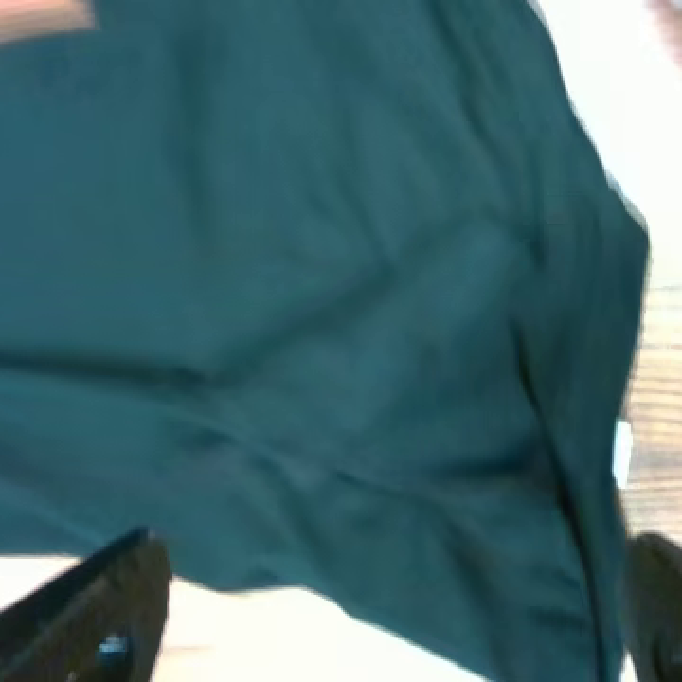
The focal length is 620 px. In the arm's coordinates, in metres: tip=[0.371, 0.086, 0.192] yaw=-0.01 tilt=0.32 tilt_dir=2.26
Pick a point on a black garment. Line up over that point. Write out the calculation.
Black garment: at (218, 245)
Going straight down, the gripper lands at: (485, 334)
Gap right in the picture ≈ -0.136 m
Gap up in the picture ≈ 0.041 m
Picture right, in the arm's axes = (cos(yaw), sin(yaw)) = (cos(-0.01), sin(-0.01)) = (1.000, -0.010)
Picture up, in the arm's axes = (-sin(yaw), cos(yaw)) = (0.010, 1.000)
Move = gap right × picture right + gap up × picture up = -0.136 × (1.000, -0.010) + 0.041 × (0.010, 1.000) = (-0.136, 0.042) m
Goal = tip + move = (0.371, 0.086) + (-0.136, 0.042) = (0.235, 0.128) m
Distance to move = √((-0.136)² + 0.042²) = 0.142 m
Lined up before the move (within 0.02 m)? 0.142 ≥ 0.02, so no
